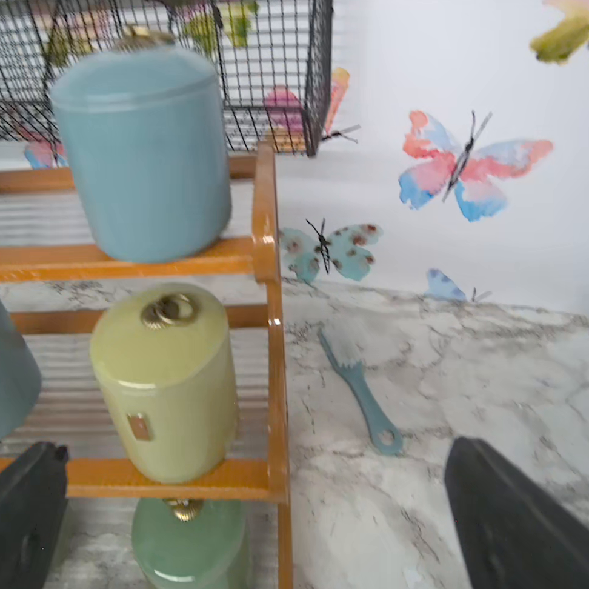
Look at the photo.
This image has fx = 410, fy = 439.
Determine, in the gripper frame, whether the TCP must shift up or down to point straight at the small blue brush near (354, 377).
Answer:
Move down.
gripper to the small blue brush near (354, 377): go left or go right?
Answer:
Right, that's it.
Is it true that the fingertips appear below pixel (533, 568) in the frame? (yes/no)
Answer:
No.
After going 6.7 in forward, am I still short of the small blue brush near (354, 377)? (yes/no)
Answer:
Yes
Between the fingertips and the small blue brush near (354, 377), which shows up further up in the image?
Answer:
The small blue brush near (354, 377) is further up in the image.
